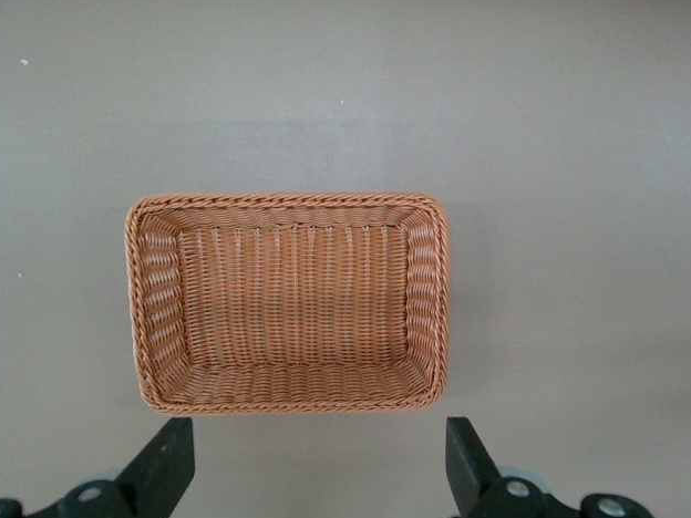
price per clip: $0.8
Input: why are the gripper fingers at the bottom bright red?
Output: they aren't red, the gripper fingers are black.
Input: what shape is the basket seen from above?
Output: a rectangle with rounded corners
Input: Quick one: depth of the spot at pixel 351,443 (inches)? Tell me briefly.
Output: About 21.1 inches from the camera.
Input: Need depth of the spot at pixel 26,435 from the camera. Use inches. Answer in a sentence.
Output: The camera is 21.1 inches from the spot at pixel 26,435.
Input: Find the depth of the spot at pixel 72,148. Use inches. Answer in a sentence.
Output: I'd estimate 19.3 inches.
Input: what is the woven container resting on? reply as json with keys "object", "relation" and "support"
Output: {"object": "woven basket", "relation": "on", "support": "plain grey surface"}
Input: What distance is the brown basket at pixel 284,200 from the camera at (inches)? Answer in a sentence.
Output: That's 17.3 inches.
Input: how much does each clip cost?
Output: $0.8 per clip
